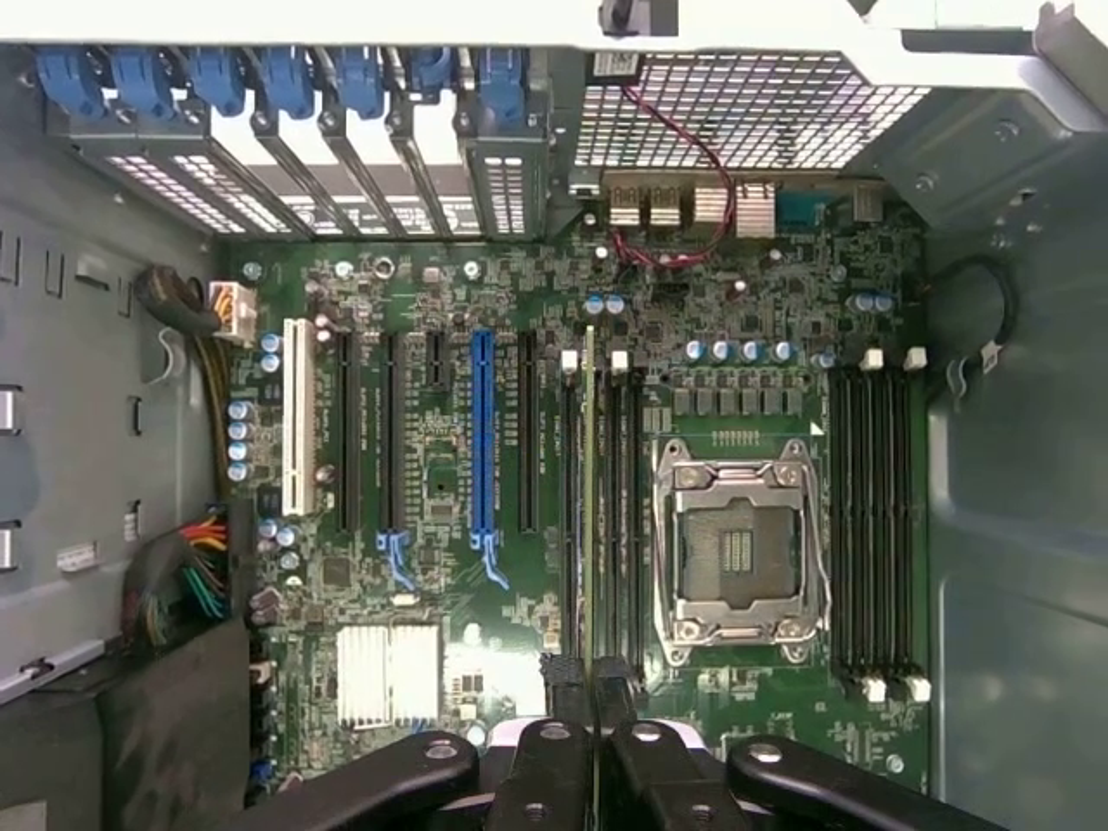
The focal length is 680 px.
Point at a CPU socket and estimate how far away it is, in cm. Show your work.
Pixel: (740, 579)
Edges: (741, 461), (741, 643)
Span in pixels = 643 - 461 = 182 px
Physical span ≈ 8.3 cm
Distance from the camera = focal length * physical span / span in pixels = 680 * 8.3 / 182 = 31.0 cm
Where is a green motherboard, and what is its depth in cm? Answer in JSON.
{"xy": [418, 615], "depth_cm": 31.0}
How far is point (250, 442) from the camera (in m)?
0.31
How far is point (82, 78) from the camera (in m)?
0.19
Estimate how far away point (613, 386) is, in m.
0.31
